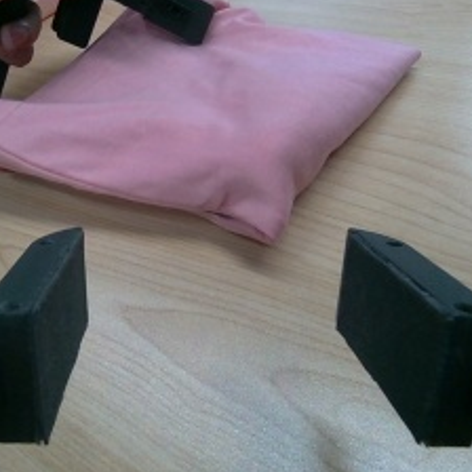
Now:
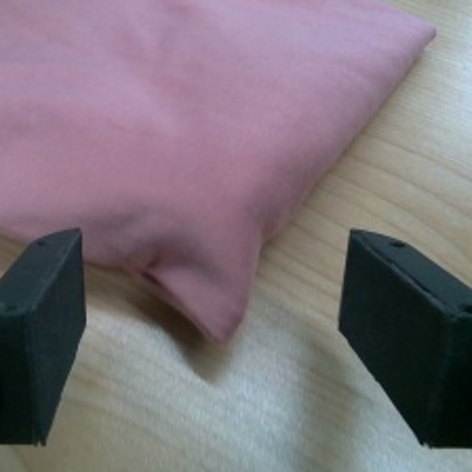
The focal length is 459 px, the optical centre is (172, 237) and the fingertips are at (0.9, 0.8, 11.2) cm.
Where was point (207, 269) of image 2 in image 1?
[260, 195]
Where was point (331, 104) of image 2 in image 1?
[334, 101]
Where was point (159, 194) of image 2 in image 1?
[225, 156]
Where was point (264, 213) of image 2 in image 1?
[293, 162]
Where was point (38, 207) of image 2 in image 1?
[151, 176]
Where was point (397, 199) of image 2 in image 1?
[394, 168]
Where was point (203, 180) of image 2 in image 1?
[251, 145]
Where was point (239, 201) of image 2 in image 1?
[275, 153]
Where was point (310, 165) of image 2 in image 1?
[323, 136]
